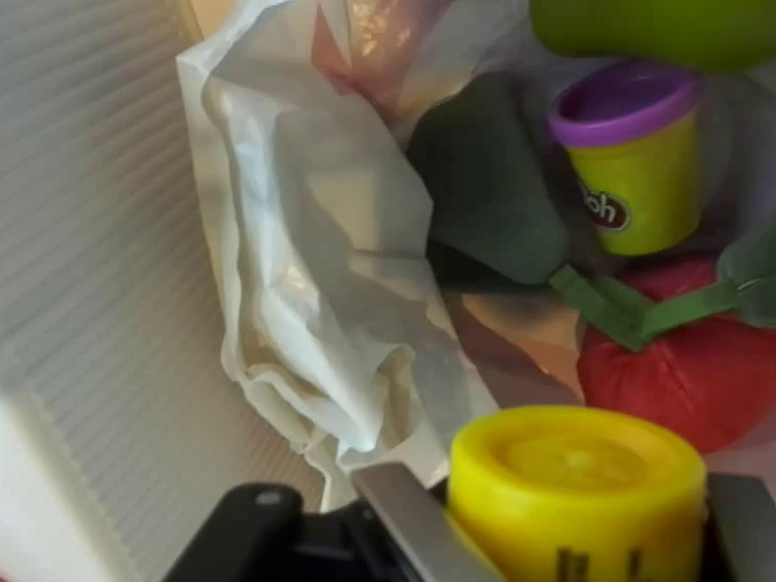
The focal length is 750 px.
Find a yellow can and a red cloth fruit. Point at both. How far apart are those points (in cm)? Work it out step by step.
Yellow can: at (576, 517), depth ≈ 10.1 cm
Red cloth fruit: at (694, 377), depth ≈ 26.6 cm
Difference in the image plane ≈ 8.7 cm
Depth difference = 26.6 - 10.1 = 16.5 cm
Distance = √(difference in the image plane² + depth difference²) = √(8.7² + 16.5²) = 18.7 cm
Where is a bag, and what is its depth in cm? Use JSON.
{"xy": [297, 234], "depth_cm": 22.9}
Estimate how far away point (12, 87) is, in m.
0.217
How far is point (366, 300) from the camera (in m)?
0.257
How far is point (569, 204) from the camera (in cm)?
29.0
